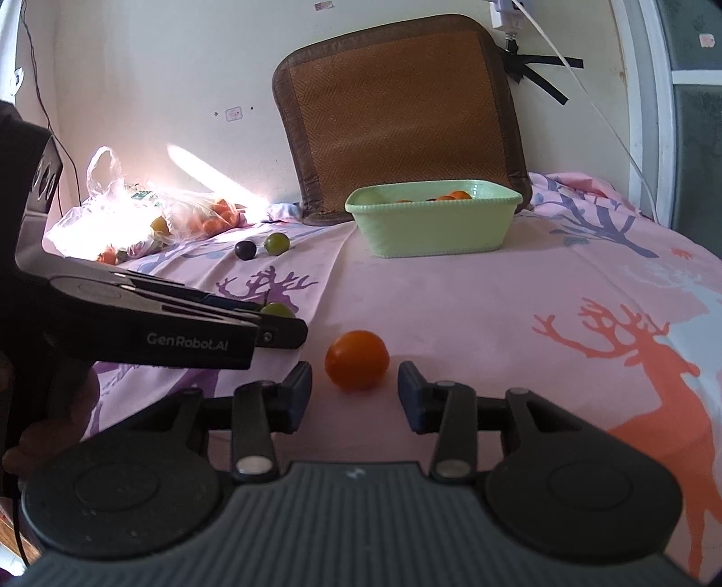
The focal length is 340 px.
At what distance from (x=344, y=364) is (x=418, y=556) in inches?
4.23

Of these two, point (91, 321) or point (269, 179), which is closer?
point (91, 321)

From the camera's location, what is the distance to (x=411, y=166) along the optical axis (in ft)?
1.72

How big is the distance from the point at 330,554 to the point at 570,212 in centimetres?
50.2

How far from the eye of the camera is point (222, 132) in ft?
1.84

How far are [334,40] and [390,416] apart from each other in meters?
0.57

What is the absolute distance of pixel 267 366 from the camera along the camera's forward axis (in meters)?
0.19

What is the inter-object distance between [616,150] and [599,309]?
0.50 metres

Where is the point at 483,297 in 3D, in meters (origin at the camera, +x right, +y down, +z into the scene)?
(0.093, 0.005, 0.231)

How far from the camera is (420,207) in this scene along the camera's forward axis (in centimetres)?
27.8

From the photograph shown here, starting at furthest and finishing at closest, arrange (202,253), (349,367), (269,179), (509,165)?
(269,179) → (509,165) → (202,253) → (349,367)

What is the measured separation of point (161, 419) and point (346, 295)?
196 mm

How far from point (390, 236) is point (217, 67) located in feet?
1.69

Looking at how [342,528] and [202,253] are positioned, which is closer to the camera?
[342,528]

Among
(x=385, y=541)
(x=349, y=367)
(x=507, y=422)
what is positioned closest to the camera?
(x=385, y=541)

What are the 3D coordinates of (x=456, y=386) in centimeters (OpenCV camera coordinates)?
(3.0, 2.8, 9.4)

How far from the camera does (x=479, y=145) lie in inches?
19.12

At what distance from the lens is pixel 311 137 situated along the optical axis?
0.54 meters

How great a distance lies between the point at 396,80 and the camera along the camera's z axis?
1.528 feet

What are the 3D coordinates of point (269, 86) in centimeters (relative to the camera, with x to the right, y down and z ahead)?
(-15.1, -36.5, 51.0)

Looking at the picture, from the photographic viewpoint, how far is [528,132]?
479 mm

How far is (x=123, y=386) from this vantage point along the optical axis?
18.5 cm

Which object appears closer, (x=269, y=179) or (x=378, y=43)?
(x=378, y=43)
